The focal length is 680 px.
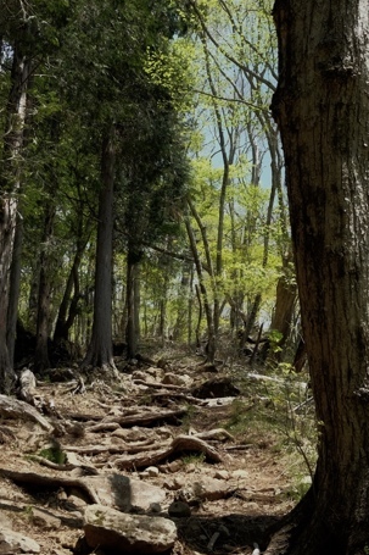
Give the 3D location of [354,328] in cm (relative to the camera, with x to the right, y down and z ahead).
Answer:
(78, 23, 316)

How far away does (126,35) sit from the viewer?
1341 centimetres

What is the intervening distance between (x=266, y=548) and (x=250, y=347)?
1614cm

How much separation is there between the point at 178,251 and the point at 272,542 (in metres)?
19.4

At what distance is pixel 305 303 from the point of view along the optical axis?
3325 mm

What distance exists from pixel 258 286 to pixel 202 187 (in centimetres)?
691

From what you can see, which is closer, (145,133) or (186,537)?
(186,537)

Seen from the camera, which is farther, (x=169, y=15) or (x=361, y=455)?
(x=169, y=15)

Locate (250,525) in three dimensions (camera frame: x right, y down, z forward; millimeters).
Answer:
(468, 1753, 4998)

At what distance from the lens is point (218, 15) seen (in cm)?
1599

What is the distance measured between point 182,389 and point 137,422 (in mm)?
2818

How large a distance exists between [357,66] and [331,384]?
148 centimetres

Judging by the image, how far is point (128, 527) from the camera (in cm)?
433

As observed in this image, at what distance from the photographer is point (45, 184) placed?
1307cm

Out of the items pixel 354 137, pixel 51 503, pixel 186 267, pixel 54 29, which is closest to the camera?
pixel 354 137

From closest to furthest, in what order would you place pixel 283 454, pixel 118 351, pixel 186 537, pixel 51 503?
pixel 186 537
pixel 51 503
pixel 283 454
pixel 118 351

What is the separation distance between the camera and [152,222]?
1842 centimetres

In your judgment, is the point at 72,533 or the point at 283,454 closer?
the point at 72,533

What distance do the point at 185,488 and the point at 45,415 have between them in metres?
4.21

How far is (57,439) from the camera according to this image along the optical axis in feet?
26.3

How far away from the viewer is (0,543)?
4.43 meters

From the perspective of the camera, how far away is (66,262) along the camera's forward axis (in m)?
22.6

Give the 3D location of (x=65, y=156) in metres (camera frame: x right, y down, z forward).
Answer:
(-2.52, -2.55, 14.23)
